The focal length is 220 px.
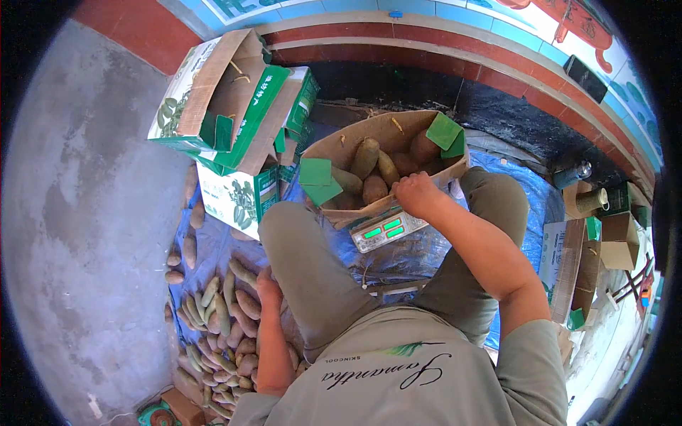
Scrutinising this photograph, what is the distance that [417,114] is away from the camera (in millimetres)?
438

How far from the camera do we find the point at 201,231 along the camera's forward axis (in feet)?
3.106

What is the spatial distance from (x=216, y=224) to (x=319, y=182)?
2.335ft

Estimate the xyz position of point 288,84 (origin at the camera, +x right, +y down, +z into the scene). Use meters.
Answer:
(-0.153, -0.451, 0.607)

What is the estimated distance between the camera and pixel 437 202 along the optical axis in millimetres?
325

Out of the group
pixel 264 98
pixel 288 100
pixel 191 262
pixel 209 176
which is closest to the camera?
pixel 264 98

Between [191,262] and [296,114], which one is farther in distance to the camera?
[191,262]

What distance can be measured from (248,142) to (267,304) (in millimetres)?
414

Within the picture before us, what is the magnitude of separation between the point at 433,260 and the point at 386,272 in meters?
0.172

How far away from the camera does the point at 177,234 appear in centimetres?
97.2

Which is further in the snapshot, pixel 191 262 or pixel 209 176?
pixel 191 262

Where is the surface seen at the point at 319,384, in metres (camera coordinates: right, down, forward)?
(-0.020, 0.208, 0.223)

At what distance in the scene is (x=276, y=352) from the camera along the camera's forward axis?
382 mm

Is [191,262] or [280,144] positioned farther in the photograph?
[191,262]

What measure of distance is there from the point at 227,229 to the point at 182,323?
661 mm

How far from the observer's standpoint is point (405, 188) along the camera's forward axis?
378 millimetres

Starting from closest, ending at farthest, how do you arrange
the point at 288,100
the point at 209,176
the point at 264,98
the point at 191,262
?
the point at 264,98 < the point at 288,100 < the point at 209,176 < the point at 191,262

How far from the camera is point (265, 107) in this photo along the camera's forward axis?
52.7cm

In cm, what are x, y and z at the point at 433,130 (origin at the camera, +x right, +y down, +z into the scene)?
(22.2, -20.6, 42.9)

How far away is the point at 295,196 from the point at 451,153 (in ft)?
1.934

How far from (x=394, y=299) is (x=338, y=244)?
286 mm

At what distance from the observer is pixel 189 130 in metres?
0.378

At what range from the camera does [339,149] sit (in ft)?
1.768
